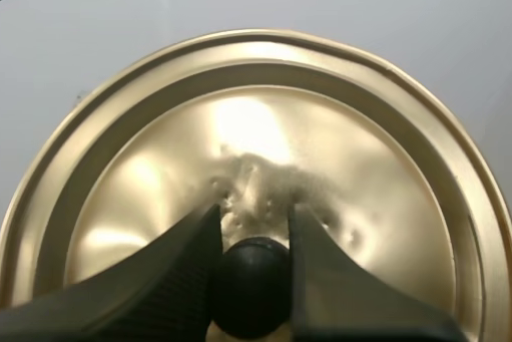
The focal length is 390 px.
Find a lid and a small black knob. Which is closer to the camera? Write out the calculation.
Lid: at (268, 120), depth ≈ 14.1 cm
Small black knob: at (250, 284), depth ≈ 10.6 cm
Compare the depths: 10.6 < 14.1
Closer to the camera: small black knob
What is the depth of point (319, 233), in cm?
10.0
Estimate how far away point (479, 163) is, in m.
0.13
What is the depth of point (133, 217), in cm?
13.6
